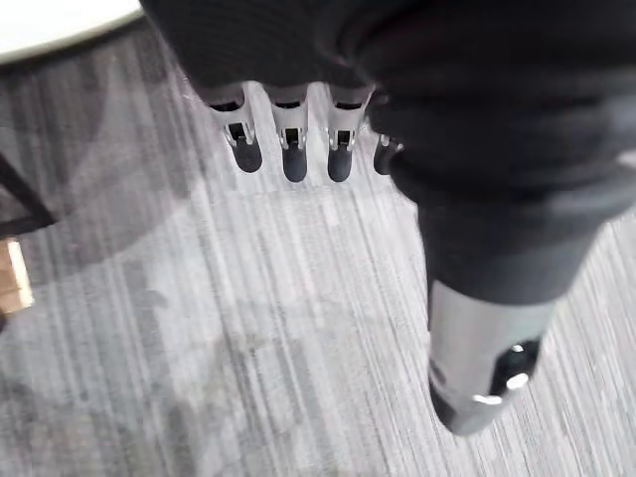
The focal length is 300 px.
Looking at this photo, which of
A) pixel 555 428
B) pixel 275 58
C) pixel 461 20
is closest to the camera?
pixel 461 20

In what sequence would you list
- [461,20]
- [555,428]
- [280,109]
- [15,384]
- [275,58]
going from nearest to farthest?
1. [461,20]
2. [275,58]
3. [280,109]
4. [15,384]
5. [555,428]

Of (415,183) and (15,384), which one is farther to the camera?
(15,384)

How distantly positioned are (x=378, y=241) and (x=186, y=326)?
1.307 feet

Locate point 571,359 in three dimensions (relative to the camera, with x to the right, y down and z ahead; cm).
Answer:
(60.4, 27.4, 73.9)

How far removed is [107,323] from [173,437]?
21.2 cm

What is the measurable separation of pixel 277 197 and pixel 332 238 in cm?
13.6

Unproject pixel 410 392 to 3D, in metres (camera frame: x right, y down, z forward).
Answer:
(0.171, 0.292, 0.611)

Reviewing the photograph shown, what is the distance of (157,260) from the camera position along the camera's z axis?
51.6 centimetres

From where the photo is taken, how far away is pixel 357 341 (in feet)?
1.956

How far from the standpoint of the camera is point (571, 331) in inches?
29.48

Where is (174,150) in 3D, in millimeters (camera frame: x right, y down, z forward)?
(-276, -177, 548)

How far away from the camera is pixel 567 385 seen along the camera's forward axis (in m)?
0.728

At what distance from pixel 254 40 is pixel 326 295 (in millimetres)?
540

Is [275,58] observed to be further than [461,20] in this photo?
Yes

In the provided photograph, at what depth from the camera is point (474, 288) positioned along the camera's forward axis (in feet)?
0.220

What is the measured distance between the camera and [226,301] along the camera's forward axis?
1.765 ft

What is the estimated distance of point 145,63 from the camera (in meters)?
0.552

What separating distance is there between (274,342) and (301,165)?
0.431 metres

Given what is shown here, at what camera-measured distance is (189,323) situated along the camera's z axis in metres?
0.516

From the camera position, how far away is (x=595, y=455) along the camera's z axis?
72.7cm

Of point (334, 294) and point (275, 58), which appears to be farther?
point (334, 294)

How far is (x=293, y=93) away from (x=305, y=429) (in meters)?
0.580
